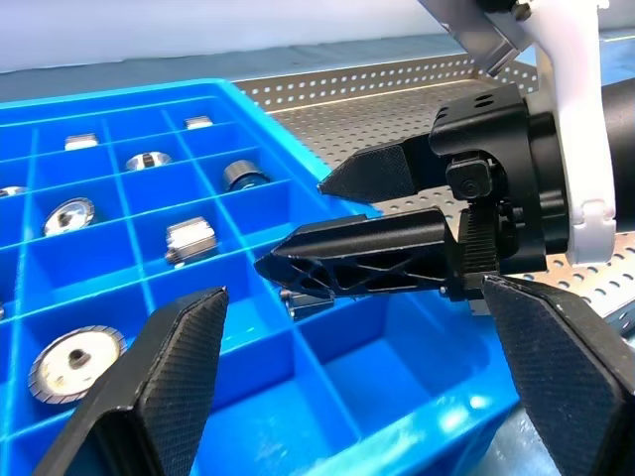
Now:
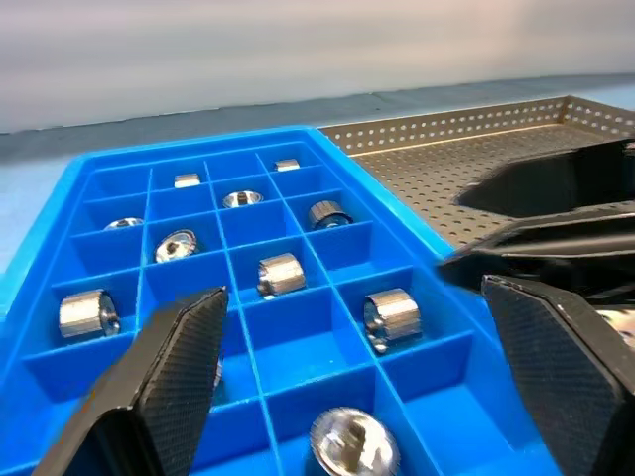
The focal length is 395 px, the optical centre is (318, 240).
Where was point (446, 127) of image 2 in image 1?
[367, 81]
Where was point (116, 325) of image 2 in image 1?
[2, 311]
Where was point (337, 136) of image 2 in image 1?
[255, 91]
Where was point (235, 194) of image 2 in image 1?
[140, 156]
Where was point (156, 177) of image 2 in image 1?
[42, 138]
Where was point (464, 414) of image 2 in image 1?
[384, 367]
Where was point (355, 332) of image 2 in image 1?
[271, 298]
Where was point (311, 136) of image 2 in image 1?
[224, 90]
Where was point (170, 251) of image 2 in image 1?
[63, 223]
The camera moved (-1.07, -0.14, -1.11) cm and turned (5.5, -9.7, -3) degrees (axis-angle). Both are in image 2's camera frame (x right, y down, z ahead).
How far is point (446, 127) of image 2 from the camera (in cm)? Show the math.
Same point in image 1: (367, 81)
Lens distortion: small
Corrected for the turn = (367, 81) rotated by (-5.5, 9.7, 3) degrees = (442, 123)
Disparity in x = 442 - 446 = -4 px, too small to triangulate
Depth ≈ 50.5 cm
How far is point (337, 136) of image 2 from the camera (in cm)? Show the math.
Same point in image 1: (255, 91)
Lens distortion: small
Corrected for the turn = (255, 91) rotated by (-5.5, 9.7, 3) degrees = (330, 133)
Disparity in x = 330 - 337 = -7 px, too small to triangulate
Depth ≈ 47.2 cm
